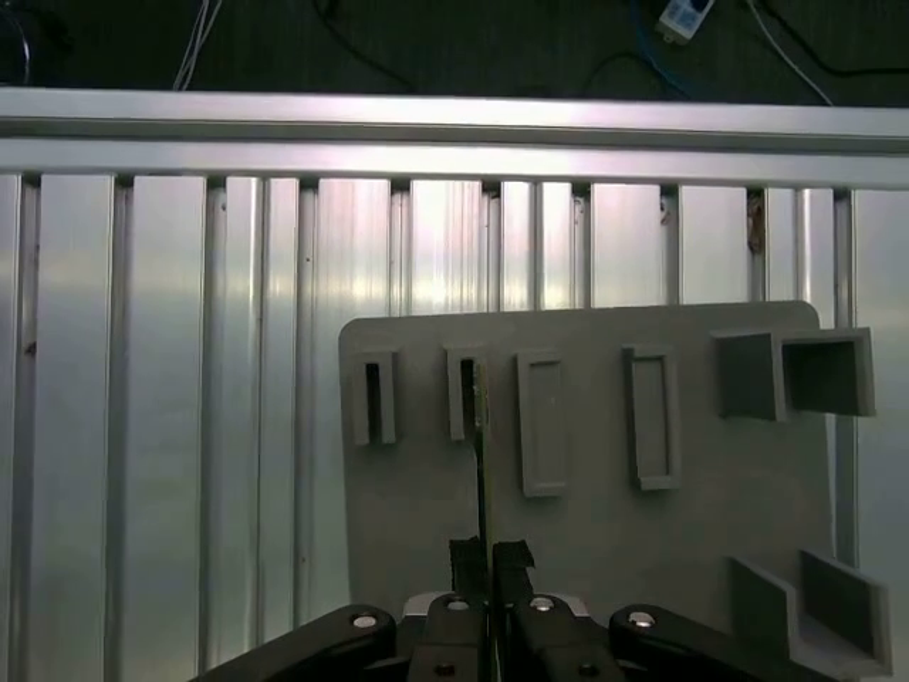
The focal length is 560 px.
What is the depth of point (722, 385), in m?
0.236
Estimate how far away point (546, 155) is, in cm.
24.8
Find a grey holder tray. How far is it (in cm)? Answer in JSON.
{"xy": [658, 453], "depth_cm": 22.9}
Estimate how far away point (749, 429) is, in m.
0.239
